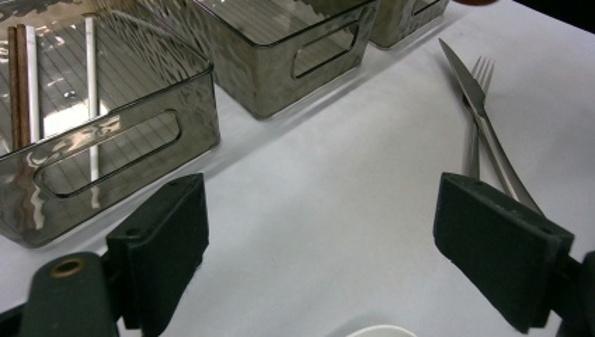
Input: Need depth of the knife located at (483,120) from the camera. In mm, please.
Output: That's 289mm.
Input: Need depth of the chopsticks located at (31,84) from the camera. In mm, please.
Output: That's 267mm.
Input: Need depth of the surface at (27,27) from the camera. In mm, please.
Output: That's 313mm.
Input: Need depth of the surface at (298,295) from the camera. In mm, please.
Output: That's 194mm.
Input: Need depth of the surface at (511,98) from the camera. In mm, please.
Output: That's 330mm.
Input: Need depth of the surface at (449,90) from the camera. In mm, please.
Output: That's 329mm.
